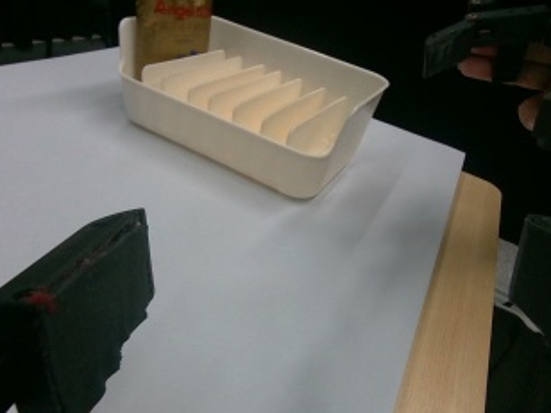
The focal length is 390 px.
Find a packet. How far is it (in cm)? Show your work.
Location: (170, 20)
Edge pixels: (136, 39), (208, 39)
Size in pixels = 208 − 136 = 72 px
Real size ≈ 7.4 cm
Depth = focal length × real size ÷ size in pixels = 390 × 7.4 ÷ 72 = 40.1 cm
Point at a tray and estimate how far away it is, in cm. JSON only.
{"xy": [274, 156], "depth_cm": 31.4}
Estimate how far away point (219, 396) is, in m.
0.190
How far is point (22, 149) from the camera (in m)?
0.314
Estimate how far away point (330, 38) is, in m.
1.027
